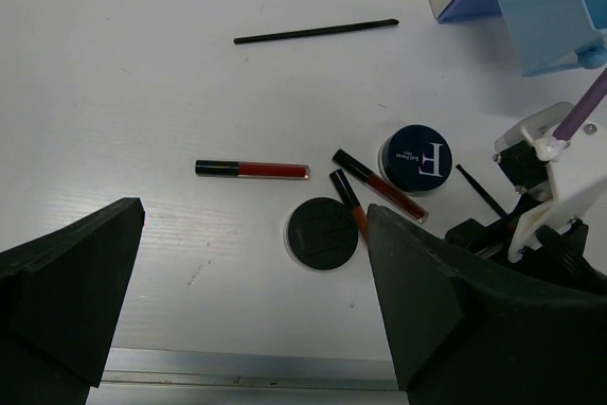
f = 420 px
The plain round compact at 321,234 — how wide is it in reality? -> 6.3 centimetres
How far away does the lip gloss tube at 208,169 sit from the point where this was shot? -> 37.6 centimetres
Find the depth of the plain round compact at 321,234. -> 35.4 centimetres
